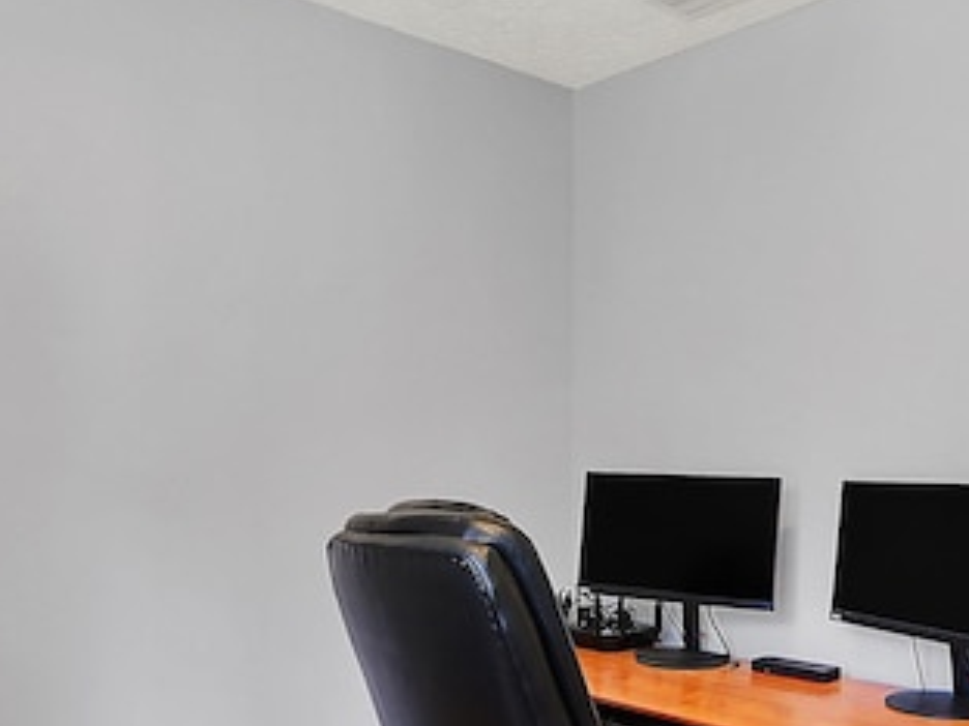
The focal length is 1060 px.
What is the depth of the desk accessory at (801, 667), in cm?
266.4
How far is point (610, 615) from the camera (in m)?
3.07
